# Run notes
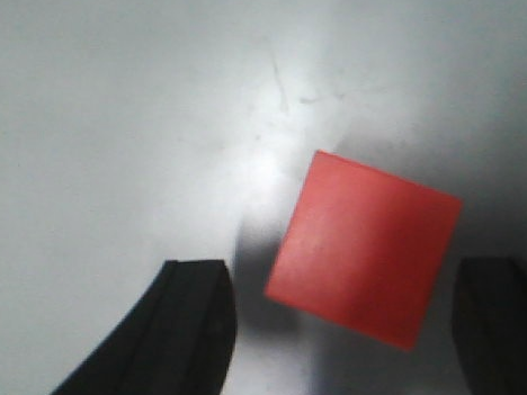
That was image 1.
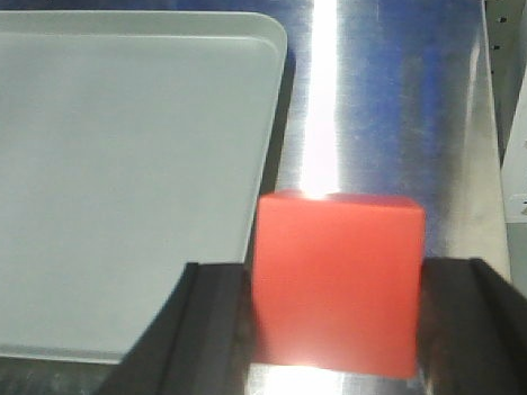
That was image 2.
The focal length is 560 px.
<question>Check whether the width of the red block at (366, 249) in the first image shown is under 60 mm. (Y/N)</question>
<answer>Y.</answer>
